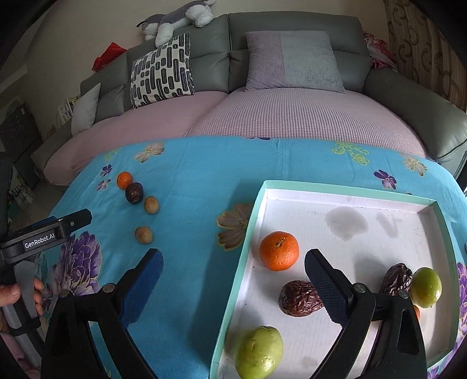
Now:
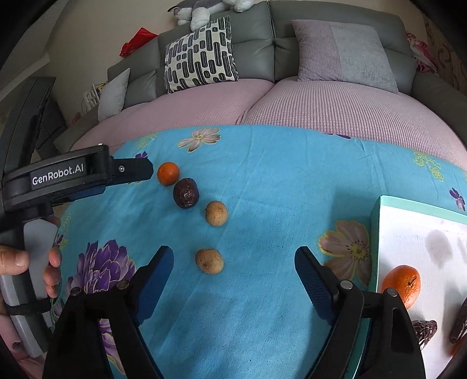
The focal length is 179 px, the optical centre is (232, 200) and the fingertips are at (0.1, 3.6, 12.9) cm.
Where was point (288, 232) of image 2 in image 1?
[197, 213]
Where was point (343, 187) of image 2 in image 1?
[247, 179]
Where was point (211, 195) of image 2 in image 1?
[152, 193]
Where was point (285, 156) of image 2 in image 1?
[207, 160]
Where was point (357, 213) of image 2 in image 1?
[254, 197]
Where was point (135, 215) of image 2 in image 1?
[101, 212]
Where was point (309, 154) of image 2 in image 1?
[226, 156]
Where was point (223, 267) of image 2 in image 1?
[152, 239]
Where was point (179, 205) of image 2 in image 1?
[129, 202]
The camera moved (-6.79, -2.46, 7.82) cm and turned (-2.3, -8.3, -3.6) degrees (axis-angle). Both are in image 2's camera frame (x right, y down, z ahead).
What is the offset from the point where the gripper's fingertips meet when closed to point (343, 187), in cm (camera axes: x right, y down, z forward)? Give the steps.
Same point in image 1: (247, 179)
Lens distortion: too large to triangulate
Estimated depth ≈ 18.0 cm
Right of the camera ≈ 13.0 cm
Down from the camera ≈ -1.5 cm
Offset = (right, down, depth) − fingertips = (13.0, -1.5, 18.0) − (0.1, 3.6, 12.9) = (12.9, -5.1, 5.1) cm
Between the fingers? no
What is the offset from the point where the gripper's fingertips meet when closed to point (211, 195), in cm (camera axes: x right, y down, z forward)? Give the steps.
Same point in image 1: (152, 193)
Lens distortion: too large to triangulate
Estimated depth ≈ 22.1 cm
Right of the camera = (x − centre x) × depth / focal length = (211 − 232) × 22.1 / 179 = -2.6 cm
Down from the camera = (y − centre y) × depth / focal length = (195 − 200) × 22.1 / 179 = -0.6 cm
Offset = (right, down, depth) − fingertips = (-2.6, -0.6, 22.1) − (0.1, 3.6, 12.9) = (-2.7, -4.2, 9.2) cm
Between the fingers? no
